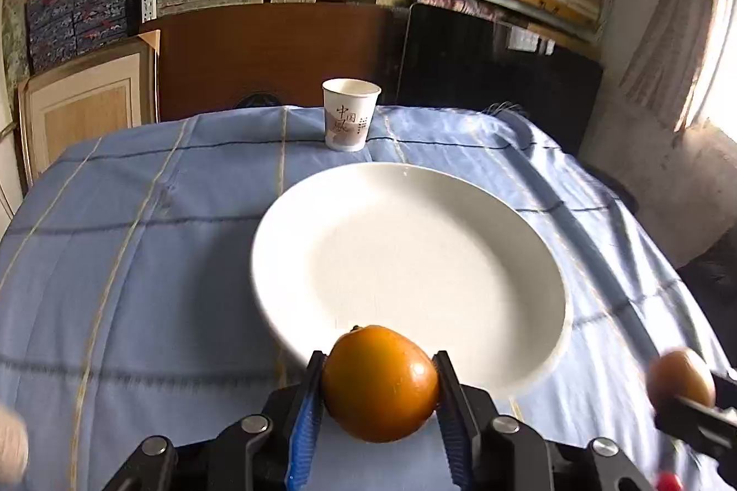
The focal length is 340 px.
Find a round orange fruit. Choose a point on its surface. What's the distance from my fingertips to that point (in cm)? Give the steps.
Where the fingertips would meet: pixel (378, 366), depth ≈ 13.1 cm
Round orange fruit: pixel (378, 380), depth ≈ 9.6 cm
Ahead = object depth − fingertip depth = 9.6 − 13.1 = -3.5 cm
Right of the fingertips ≈ 0.0 cm
Down from the fingertips ≈ -0.5 cm
Total distance = √(ahead² + right² + down²) = √((-3.5)² + 0.0² + (-0.5)²) = 3.5 cm
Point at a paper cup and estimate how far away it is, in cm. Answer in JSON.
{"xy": [348, 99], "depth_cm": 36.3}
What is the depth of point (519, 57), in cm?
104.7
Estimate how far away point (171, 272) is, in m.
0.250
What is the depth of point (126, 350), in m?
0.196
